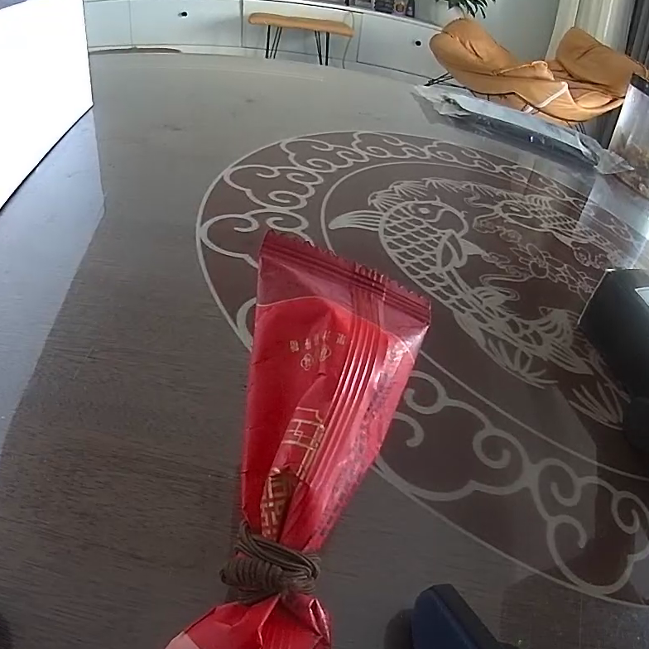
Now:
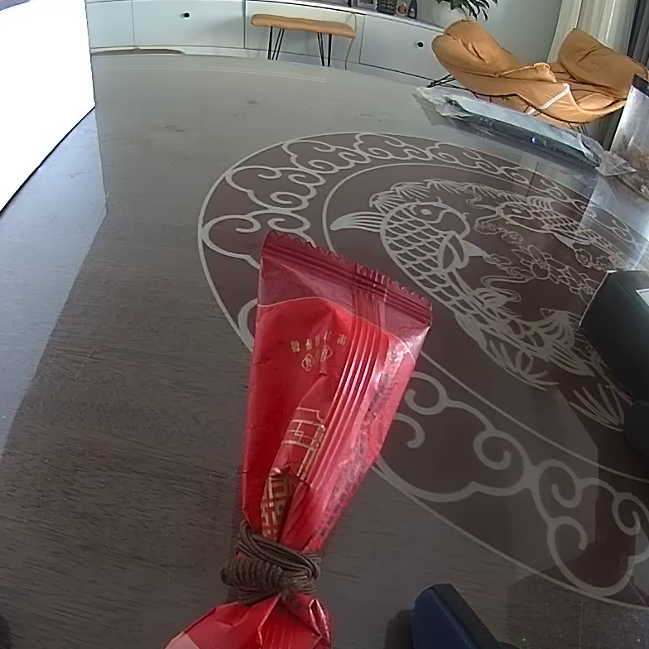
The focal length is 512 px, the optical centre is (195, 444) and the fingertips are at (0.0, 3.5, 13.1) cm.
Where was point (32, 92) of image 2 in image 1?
[29, 91]
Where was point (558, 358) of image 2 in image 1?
[557, 356]
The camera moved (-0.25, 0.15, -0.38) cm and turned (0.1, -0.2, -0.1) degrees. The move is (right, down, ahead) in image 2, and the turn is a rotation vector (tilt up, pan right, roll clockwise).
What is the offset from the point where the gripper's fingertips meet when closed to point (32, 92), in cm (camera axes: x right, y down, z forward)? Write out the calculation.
Same point in image 1: (29, 91)
Lens distortion: too large to triangulate
Estimated depth ≈ 22.2 cm
Right of the camera ≈ -8.9 cm
Down from the camera ≈ -19.4 cm
From the fingertips = (right, down, depth) − fingertips = (-8.9, -19.4, 22.2) − (0.0, 3.5, 13.1) = (-8.9, -22.9, 9.1) cm
Between the fingers? no
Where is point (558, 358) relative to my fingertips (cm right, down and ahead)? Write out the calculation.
Same point in image 1: (557, 356)
Lens distortion: too large to triangulate
Estimated depth ≈ 16.7 cm
Right of the camera ≈ 14.7 cm
Down from the camera ≈ -3.5 cm
From the fingertips = (right, down, depth) − fingertips = (14.7, -3.5, 16.7) − (0.0, 3.5, 13.1) = (14.7, -7.0, 3.6) cm
Between the fingers? no
